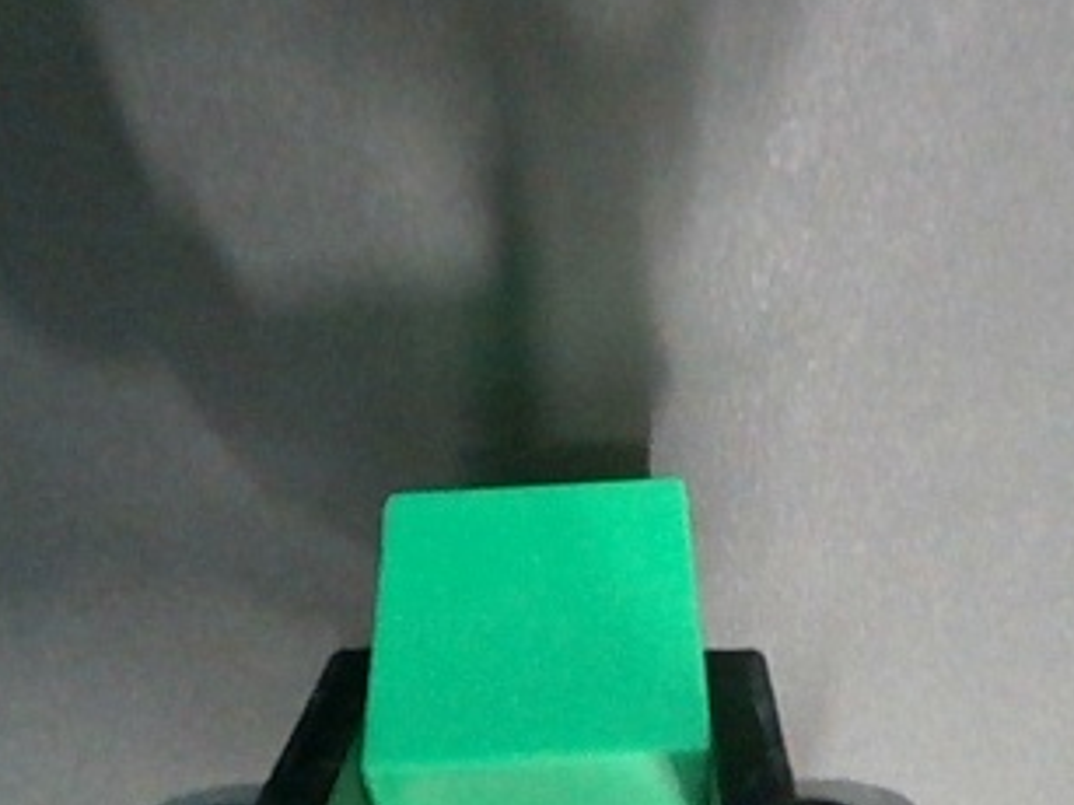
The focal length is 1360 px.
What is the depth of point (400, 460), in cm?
17.0
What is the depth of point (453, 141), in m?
0.140
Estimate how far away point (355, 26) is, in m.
0.130
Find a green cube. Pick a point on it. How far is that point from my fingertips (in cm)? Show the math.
Where the fingertips would meet: pixel (552, 786), depth: about 16.4 cm
Green cube: pixel (537, 747), depth: about 12.7 cm
Ahead = object depth - fingertip depth = 12.7 - 16.4 = -3.7 cm
Right of the fingertips: about 0.1 cm
Down from the fingertips: about -1.8 cm
Total distance = sqrt(ahead^2 + right^2 + down^2) = sqrt((-3.7)^2 + 0.1^2 + (-1.8)^2) = 4.1 cm
